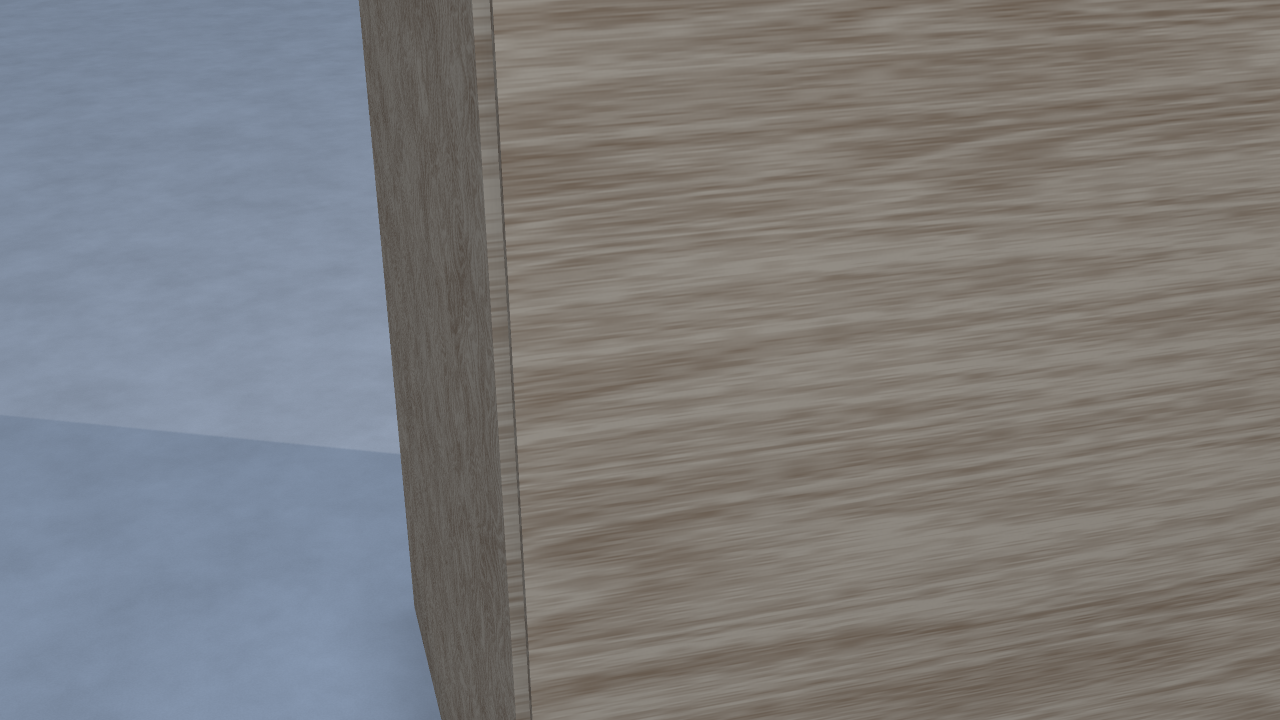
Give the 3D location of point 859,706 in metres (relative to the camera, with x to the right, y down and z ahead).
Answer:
(0.060, 0.095, 0.401)

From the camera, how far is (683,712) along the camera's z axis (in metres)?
0.39

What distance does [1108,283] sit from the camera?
0.37 metres

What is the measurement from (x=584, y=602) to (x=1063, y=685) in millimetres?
150

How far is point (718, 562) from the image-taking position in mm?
370

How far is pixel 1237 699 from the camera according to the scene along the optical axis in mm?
439

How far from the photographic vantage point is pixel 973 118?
0.34 metres

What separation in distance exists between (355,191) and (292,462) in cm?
54.7

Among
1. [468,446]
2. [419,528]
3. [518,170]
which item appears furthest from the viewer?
[419,528]

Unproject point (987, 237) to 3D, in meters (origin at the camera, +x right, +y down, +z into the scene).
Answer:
(0.085, -0.030, 0.354)

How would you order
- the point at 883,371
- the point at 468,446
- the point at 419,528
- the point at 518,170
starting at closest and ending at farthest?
the point at 518,170
the point at 883,371
the point at 468,446
the point at 419,528

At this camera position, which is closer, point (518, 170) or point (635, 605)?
point (518, 170)

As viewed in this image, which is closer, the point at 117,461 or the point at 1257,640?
the point at 1257,640

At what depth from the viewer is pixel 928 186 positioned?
345 millimetres

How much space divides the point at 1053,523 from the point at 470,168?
0.18 metres

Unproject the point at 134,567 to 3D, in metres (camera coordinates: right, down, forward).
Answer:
(-0.257, 0.106, 0.741)

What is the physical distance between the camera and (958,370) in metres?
0.37

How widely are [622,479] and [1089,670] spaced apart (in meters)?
0.16

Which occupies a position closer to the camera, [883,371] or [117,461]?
[883,371]

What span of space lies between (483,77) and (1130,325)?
180 mm

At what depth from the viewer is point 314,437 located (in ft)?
2.87

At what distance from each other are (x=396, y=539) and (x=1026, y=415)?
454mm

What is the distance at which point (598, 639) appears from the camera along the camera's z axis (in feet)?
1.21
